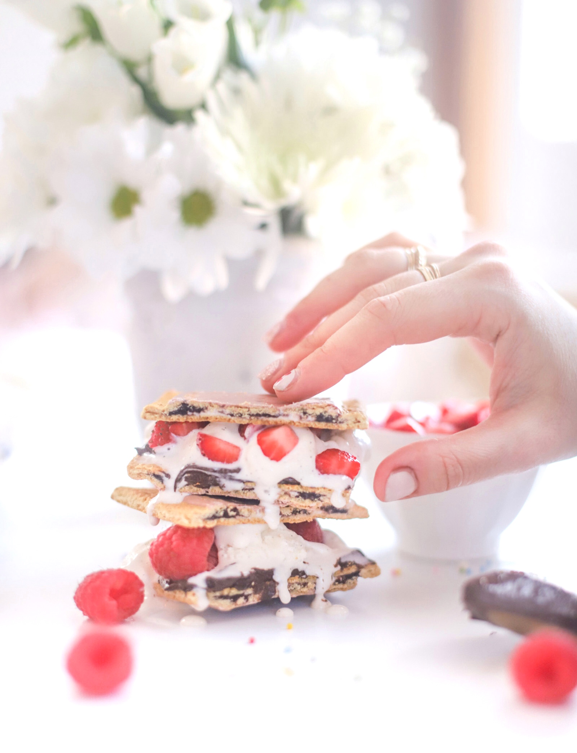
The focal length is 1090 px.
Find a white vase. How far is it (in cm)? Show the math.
Position in the image: (215, 326)
Opposite edges: (135, 370), (323, 264)
Span in the image = sqrt((323 - 135)^2 + (370 - 264)^2) = 216 px
True span: about 9.8 cm
Distance from the camera = focal length * true span / span in the image = 1090 * 9.8 / 216 = 49.5 cm
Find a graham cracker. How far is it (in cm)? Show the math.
Position in the image: (224, 509)
Opposite edges: (111, 495), (367, 516)
Span in the image = sqrt((367 - 111)^2 + (516 - 495)^2) = 257 px
True span: about 8.4 cm
Distance from the camera = focal length * true span / span in the image = 1090 * 8.4 / 257 = 35.6 cm
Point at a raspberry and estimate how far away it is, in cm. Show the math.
Position in the image: (110, 595)
Opposite edges: (74, 601), (143, 589)
Span in the image = sqrt((143 - 74)^2 + (601 - 589)^2) = 70 px
True span: about 2.2 cm
Distance from the camera = focal length * true span / span in the image = 1090 * 2.2 / 70 = 34.3 cm
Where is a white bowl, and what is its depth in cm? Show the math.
Position in the image: (450, 509)
Opposite edges: (362, 475), (505, 528)
Span in the image = sqrt((505 - 362)^2 + (528 - 475)^2) = 153 px
True span: about 5.6 cm
Distance from the camera = focal length * true span / span in the image = 1090 * 5.6 / 153 = 39.9 cm
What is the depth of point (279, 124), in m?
0.47
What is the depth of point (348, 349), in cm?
37.3
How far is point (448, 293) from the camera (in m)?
0.38
